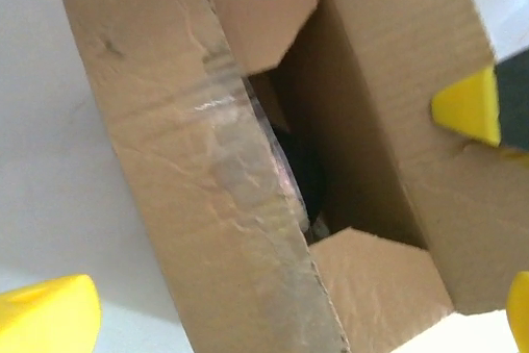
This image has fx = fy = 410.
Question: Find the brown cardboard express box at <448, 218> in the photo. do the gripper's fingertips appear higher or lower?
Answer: lower

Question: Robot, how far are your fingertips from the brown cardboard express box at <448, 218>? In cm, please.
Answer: 14.4 cm

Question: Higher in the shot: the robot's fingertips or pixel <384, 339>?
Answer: the robot's fingertips

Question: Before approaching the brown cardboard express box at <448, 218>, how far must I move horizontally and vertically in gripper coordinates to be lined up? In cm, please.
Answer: 7.8 cm right / 5.6 cm down

